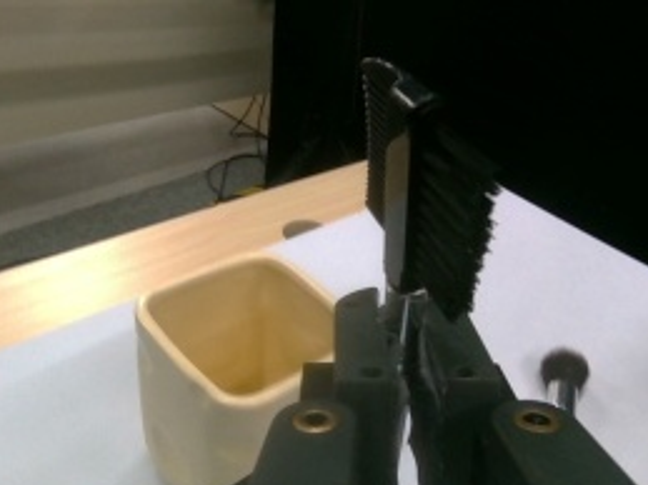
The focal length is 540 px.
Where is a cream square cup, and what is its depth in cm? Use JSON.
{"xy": [233, 326], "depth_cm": 29.2}
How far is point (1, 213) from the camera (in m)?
1.447
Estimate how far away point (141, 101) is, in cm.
151.6
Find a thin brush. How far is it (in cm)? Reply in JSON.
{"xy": [414, 183], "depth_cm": 7.9}
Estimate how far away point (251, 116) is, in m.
1.991
